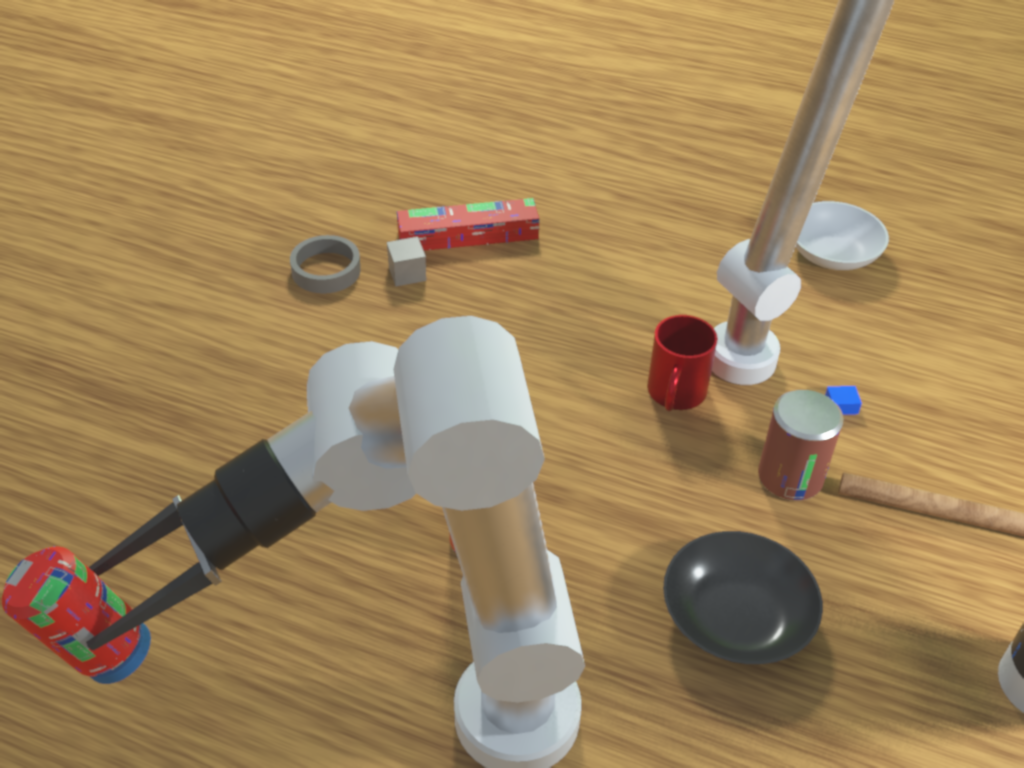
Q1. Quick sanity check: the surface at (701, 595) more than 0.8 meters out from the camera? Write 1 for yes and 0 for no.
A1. 1

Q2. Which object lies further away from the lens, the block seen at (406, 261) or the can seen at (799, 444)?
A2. The block, I'd say.

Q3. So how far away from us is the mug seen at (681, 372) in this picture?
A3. Somewhere near 1.37 meters.

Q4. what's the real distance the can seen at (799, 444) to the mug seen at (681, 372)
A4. The distance is about 0.18 meters.

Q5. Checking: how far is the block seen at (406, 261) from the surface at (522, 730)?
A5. ~0.68 meters

